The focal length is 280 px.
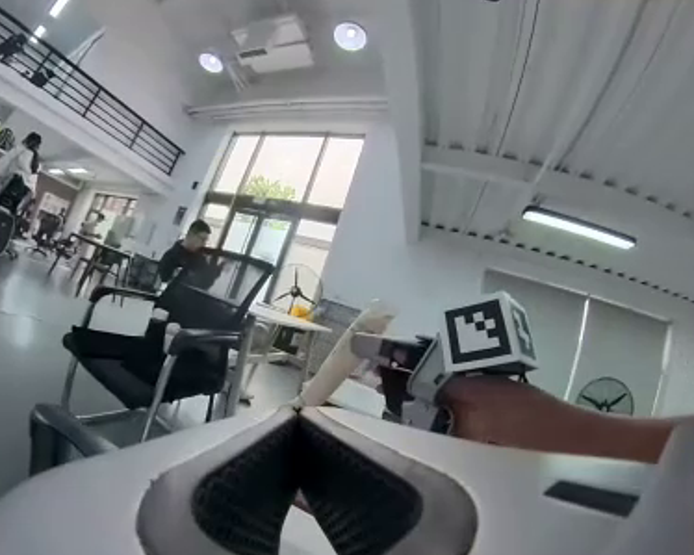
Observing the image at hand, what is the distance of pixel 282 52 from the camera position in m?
4.169

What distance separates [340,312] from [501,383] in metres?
3.834

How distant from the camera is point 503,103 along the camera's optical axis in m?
1.698

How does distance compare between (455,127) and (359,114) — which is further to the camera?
(359,114)

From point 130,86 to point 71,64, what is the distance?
126.4 centimetres

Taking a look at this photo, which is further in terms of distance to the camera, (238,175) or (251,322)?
(238,175)

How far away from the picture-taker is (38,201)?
137.15 inches

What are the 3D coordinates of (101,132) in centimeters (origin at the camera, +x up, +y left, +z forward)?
(268.8, 436.5, 354.3)

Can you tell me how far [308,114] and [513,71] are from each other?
4.499 m

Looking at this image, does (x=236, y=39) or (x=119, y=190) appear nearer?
(x=236, y=39)

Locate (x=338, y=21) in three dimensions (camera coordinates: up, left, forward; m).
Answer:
(4.038, -0.032, 3.518)

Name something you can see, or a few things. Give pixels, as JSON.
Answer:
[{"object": "toothbrush", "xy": [340, 348]}]

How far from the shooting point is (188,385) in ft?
2.717

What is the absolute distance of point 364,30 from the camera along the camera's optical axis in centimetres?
335.9

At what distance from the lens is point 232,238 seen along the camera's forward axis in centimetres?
516.1

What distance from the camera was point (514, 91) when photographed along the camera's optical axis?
61.22 inches

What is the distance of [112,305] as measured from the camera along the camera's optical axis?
8.843 feet

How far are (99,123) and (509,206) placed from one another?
22.007ft
